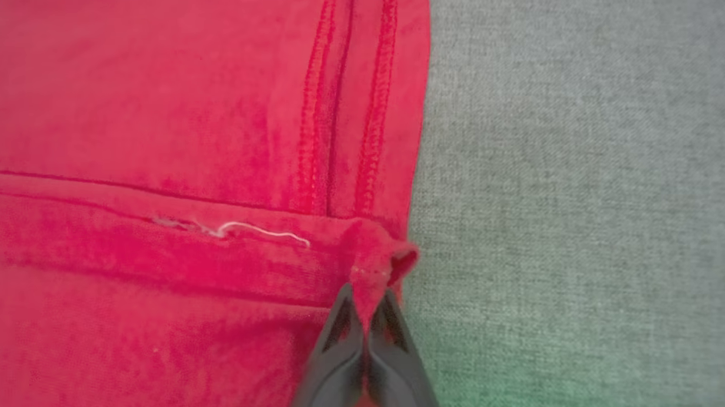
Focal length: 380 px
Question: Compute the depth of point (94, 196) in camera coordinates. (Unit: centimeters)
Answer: 11.1 centimeters

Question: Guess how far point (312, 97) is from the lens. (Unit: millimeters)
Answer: 118 millimeters

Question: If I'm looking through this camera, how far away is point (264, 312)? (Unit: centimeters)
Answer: 9.9 centimeters

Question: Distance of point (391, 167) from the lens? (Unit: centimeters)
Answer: 11.3 centimeters

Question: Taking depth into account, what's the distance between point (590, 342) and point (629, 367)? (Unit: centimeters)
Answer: 1.1 centimeters

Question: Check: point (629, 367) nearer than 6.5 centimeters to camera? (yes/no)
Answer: No

